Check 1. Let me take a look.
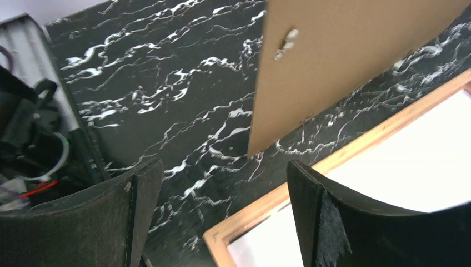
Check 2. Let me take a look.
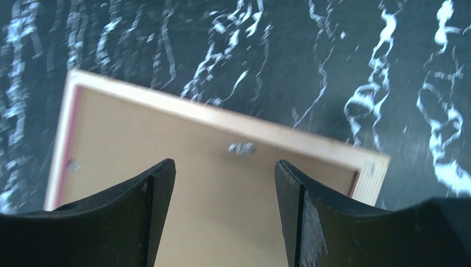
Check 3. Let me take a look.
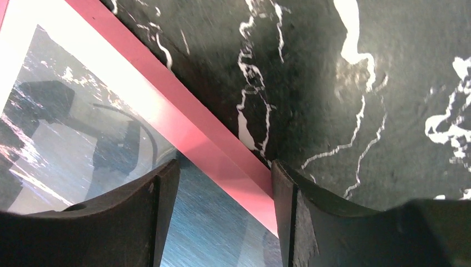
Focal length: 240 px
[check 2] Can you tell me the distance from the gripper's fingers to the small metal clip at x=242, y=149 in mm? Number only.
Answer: 74
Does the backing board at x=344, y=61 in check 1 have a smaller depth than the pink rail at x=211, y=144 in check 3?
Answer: No
